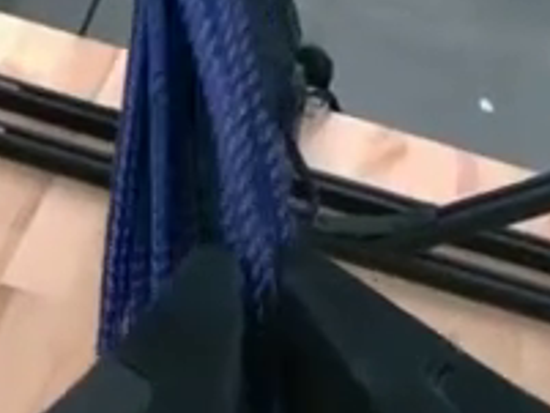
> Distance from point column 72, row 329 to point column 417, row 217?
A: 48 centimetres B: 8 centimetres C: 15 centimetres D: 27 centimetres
D
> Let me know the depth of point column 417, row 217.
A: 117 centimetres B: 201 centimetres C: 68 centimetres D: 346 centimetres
C
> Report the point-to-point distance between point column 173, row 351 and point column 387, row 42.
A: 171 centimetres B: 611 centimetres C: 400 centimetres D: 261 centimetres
D
